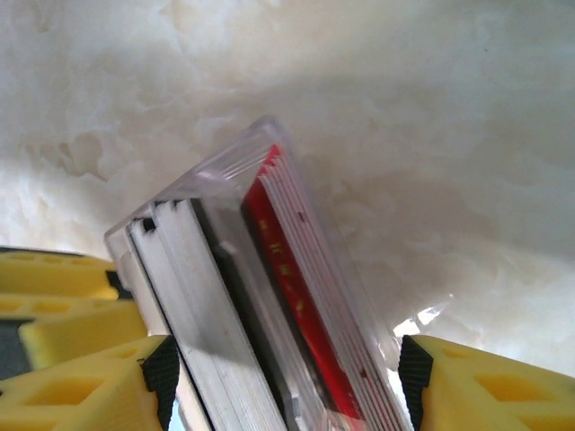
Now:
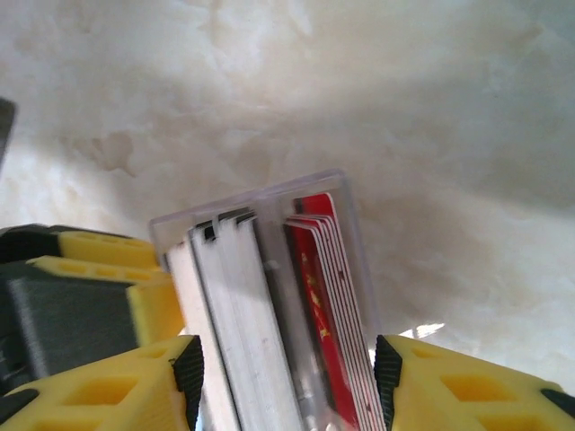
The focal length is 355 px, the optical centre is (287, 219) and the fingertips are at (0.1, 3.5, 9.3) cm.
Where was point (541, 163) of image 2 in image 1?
[542, 120]
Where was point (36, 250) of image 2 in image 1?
out of view
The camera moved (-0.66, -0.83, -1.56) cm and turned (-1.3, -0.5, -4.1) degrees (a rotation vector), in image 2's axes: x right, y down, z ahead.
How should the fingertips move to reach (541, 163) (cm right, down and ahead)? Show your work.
Same point in image 1: (542, 120)
Lens distortion: small
Without the rotation = (542, 120) rotated by (1.3, 0.5, 4.1) degrees = (555, 129)
Disparity in y = 129 − 163 = -34 px
Pixels from centre = 129 − 219 = -90 px
Depth = (focal length × move down − pixels from centre × move ahead) ÷ disparity = (355 × (-0.83) − (-90) × (-1.56)) ÷ (-34) = (-294.65 − 140.4) ÷ (-34) = -435.05 ÷ (-34) = 12.8 cm
Right of the camera = (x − centre x) × depth ÷ focal length = (541 − 287) × 12.8 ÷ 355 = 9.2 cm
Down from the camera = (y − centre y) × depth ÷ focal length = (163 − 219) × 12.8 ÷ 355 = -2.0 cm
From the fingertips = (right, down, depth) − fingertips = (9.2, -2.0, 12.8) − (0.1, 3.5, 9.3) = (9.1, -5.5, 3.5) cm
Is that point where the fingertips would close? no
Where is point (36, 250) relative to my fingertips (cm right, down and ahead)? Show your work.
Same point in image 1: out of view, so can't triangulate
Depth ≈ 16.6 cm
Right of the camera ≈ -11.9 cm
Down from the camera ≈ 1.5 cm
From the fingertips = (right, down, depth) − fingertips = (-11.9, 1.5, 16.6) − (0.1, 3.5, 9.3) = (-12.0, -2.0, 7.3) cm
Is that point where the fingertips would close? no
